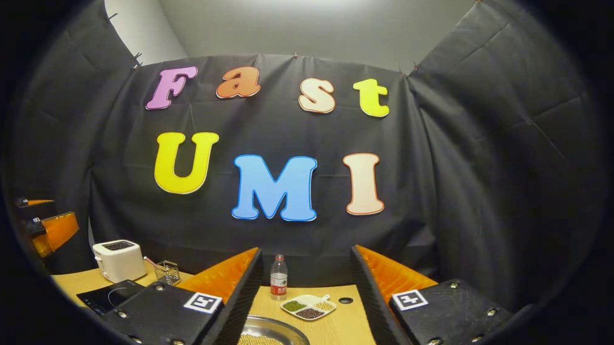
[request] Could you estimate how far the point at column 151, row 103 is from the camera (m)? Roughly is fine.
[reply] The point at column 151, row 103 sits about 0.81 metres away.
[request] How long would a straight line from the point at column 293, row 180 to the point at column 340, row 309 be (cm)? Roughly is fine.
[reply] Estimated: 61 centimetres.
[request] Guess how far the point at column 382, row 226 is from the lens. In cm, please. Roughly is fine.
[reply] About 78 centimetres.
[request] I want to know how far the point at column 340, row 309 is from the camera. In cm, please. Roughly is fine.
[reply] Depth: 52 centimetres.
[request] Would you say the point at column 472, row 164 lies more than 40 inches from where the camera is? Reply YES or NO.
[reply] NO
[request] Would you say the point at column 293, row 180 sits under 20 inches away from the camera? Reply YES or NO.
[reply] NO
